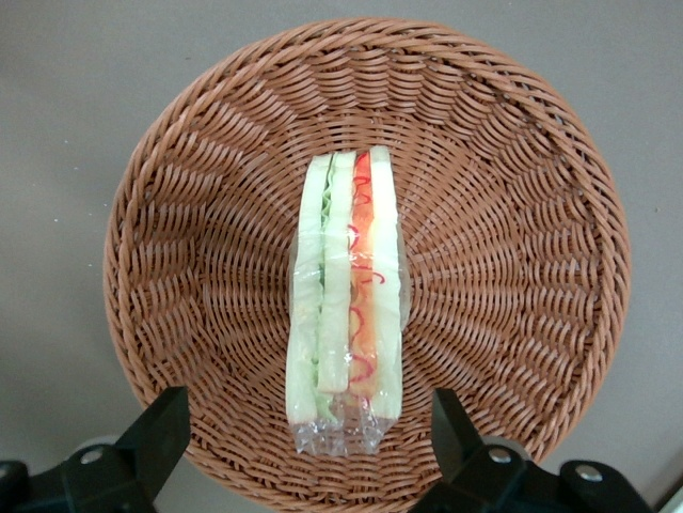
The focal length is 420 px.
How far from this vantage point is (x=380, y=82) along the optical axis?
230mm

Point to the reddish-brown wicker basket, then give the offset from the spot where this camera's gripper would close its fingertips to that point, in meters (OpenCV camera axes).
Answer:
(511,245), offset (0.120, -0.063, 0.102)

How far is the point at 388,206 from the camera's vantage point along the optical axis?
8.24 inches

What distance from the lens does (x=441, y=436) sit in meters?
0.132

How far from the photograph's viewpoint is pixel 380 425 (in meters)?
0.163

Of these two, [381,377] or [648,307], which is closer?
[381,377]

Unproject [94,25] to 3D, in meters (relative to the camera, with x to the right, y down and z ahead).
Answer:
(-0.154, -0.146, 0.254)

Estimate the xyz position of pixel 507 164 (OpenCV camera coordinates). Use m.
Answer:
(0.098, -0.059, 0.247)

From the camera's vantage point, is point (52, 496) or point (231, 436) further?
point (231, 436)

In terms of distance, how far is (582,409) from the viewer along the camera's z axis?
0.238 meters

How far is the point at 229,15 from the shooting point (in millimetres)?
253

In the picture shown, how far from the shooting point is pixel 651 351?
296mm

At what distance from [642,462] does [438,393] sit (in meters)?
0.283

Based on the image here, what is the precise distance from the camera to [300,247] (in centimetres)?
20.3

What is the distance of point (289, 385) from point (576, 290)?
0.178 meters

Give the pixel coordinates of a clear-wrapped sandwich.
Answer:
(348, 294)

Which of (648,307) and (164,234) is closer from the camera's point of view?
(164,234)

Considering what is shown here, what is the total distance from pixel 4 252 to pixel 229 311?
16.1 centimetres

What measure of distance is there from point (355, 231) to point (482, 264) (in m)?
0.107
